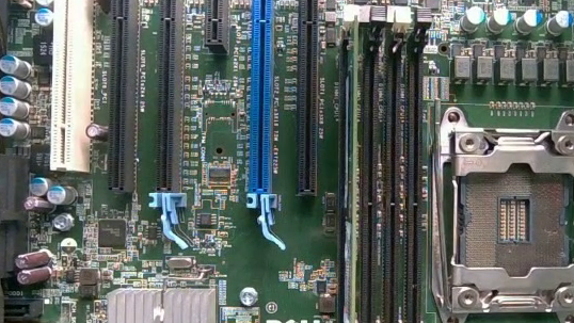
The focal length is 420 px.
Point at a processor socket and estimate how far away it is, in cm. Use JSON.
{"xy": [520, 220], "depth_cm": 19.3}
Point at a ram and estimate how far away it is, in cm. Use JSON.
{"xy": [354, 183], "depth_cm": 18.5}
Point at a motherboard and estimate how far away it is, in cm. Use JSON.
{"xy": [255, 311], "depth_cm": 18.9}
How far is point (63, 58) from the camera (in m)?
0.17
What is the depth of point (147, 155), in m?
0.19
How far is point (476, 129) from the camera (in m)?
0.19
